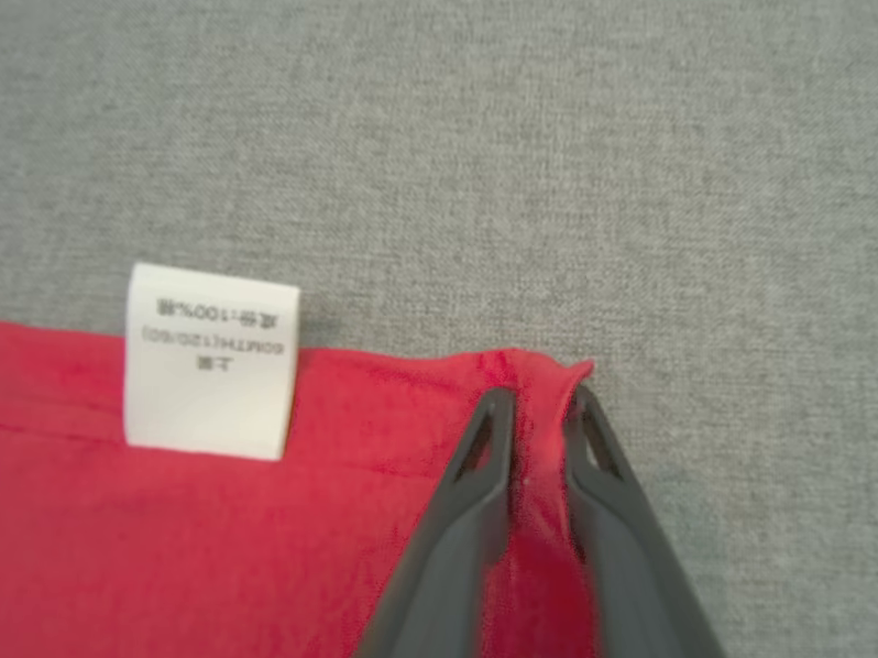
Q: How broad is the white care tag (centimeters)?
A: 2.8
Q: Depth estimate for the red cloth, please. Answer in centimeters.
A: 8.9
